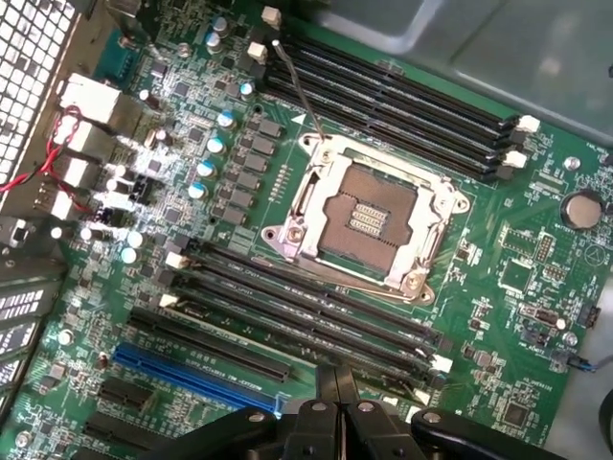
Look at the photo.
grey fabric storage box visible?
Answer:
No
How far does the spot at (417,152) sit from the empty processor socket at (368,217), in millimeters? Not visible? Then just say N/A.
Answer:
About 45 millimeters, straight-line.
